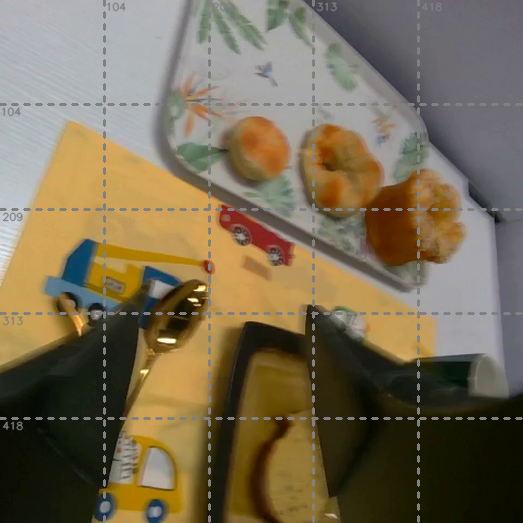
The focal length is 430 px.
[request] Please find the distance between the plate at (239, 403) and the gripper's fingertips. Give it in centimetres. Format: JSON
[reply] {"answer_cm": 23.4}
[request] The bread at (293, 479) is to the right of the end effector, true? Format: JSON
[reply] {"answer": true}
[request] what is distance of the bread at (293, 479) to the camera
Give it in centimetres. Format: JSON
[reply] {"answer_cm": 37.4}
